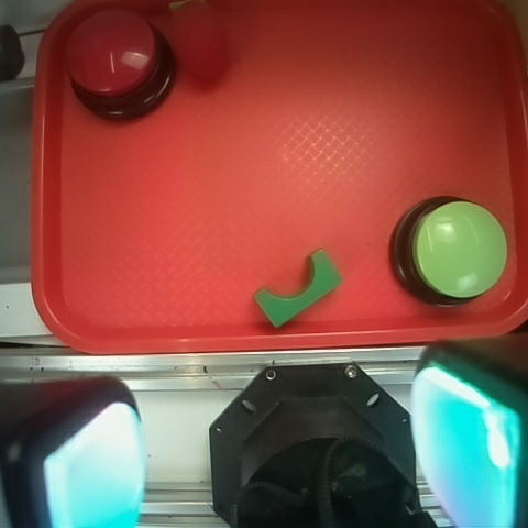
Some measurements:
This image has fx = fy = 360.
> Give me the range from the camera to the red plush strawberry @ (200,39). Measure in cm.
roughly 26.7 centimeters
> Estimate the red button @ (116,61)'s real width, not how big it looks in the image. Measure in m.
roughly 0.085 meters
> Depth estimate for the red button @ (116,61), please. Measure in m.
roughly 0.261 meters
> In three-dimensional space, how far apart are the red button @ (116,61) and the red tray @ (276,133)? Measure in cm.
roughly 13.3 centimeters
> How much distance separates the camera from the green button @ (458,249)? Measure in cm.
roughly 26.2 centimeters
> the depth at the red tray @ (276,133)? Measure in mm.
roughly 296 millimeters
